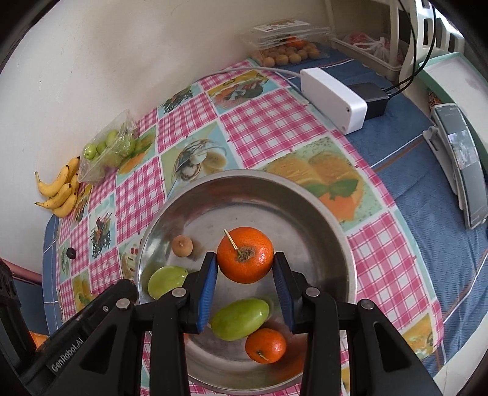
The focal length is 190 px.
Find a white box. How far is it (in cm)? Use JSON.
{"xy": [334, 97], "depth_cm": 18.0}
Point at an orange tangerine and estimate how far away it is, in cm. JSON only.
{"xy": [245, 254], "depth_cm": 10.6}
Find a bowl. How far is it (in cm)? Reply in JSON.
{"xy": [305, 228], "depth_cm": 17.5}
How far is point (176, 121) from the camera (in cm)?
32.3
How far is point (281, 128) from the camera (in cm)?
23.7
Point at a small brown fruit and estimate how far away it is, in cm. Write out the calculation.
Pixel: (182, 246)
Edges: (181, 234), (181, 257)
Size in the image = 257 - 234 = 23 px
Real size ≈ 2.6 cm
Distance = focal length × real size / size in the image = 190 × 2.6 / 23 = 21.5 cm
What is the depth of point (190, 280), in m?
0.091
